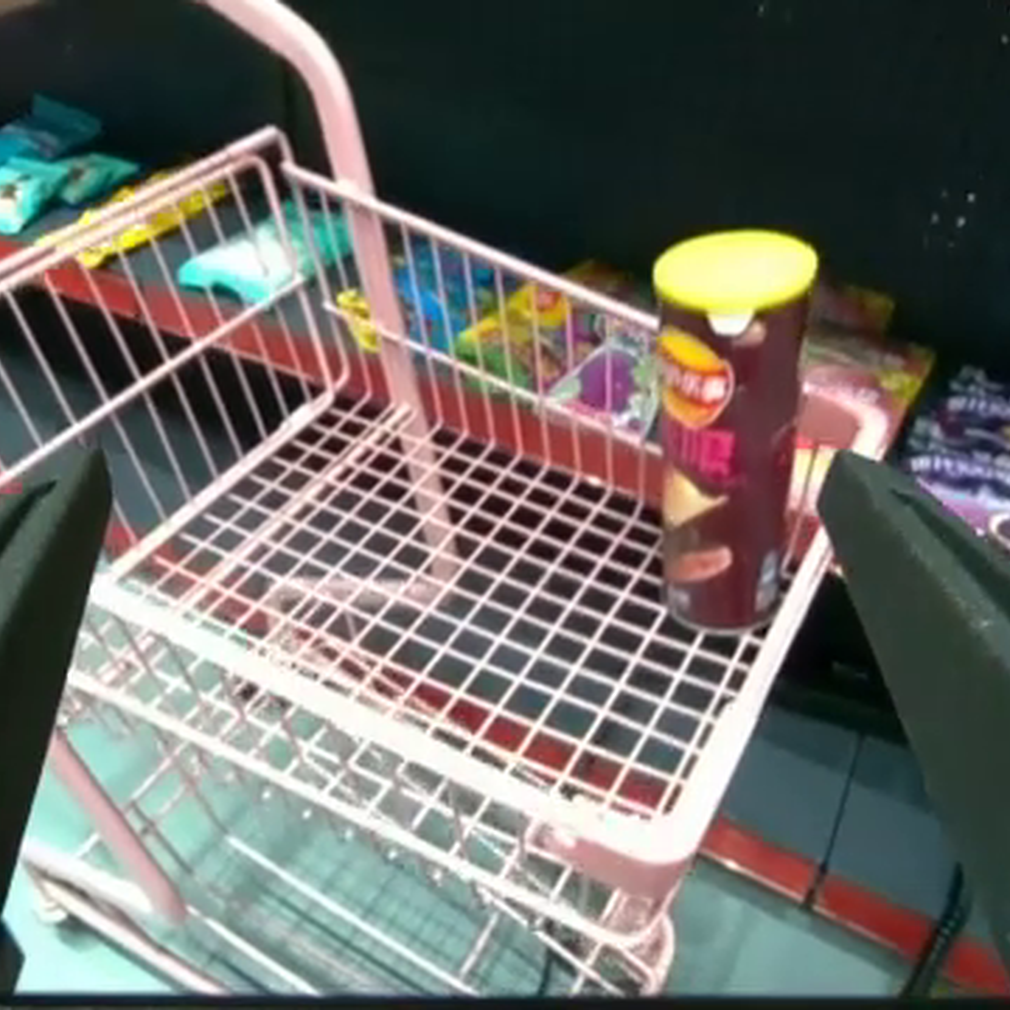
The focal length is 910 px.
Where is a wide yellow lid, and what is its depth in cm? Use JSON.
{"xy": [730, 270], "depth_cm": 41.2}
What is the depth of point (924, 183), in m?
0.819
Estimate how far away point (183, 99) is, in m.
1.180
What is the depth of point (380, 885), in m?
1.029
